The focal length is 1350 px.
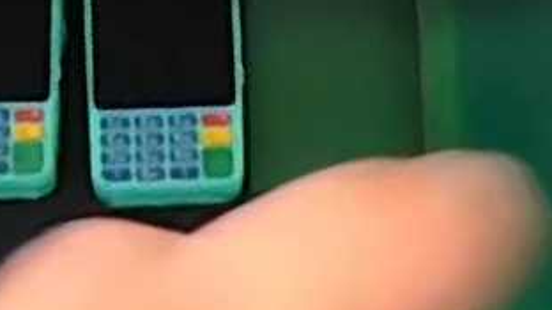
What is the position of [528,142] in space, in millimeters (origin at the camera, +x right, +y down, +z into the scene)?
(130, -6, 705)

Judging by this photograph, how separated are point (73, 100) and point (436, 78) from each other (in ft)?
0.620

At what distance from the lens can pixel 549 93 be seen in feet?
2.353

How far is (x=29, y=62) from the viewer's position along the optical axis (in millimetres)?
646

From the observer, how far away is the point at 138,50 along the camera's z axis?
2.132ft

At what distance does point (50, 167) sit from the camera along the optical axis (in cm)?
64.1

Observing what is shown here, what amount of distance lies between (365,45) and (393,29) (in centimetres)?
1.8

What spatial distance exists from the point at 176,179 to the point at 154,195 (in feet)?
0.041

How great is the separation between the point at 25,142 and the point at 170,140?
6.9 centimetres

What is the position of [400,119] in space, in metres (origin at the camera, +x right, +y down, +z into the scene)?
(0.066, -0.019, 0.722)

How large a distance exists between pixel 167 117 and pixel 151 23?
0.047 meters

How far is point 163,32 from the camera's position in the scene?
2.134 ft

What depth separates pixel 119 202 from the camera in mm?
634

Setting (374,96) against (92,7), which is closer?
(92,7)

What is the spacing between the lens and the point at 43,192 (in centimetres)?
64.2

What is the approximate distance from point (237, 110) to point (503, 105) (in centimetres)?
15.1

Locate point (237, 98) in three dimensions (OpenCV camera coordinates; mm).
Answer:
(-18, -27, 646)

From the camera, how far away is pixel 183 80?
0.647m

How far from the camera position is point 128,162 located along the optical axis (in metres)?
0.636
